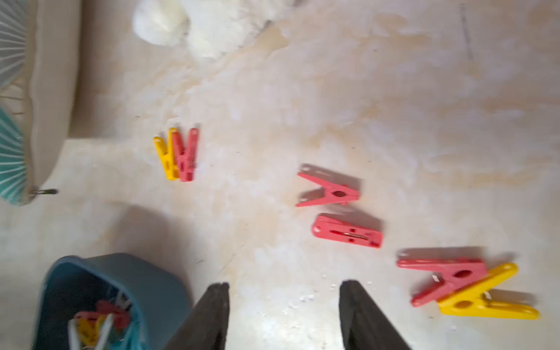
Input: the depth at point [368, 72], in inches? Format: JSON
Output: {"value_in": 8.5}
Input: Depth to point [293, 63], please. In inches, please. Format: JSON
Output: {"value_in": 9.5}
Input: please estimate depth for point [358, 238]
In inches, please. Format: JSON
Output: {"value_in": 7.8}
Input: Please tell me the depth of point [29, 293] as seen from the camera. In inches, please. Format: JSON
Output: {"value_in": 15.4}
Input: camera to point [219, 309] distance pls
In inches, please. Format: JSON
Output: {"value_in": 3.5}
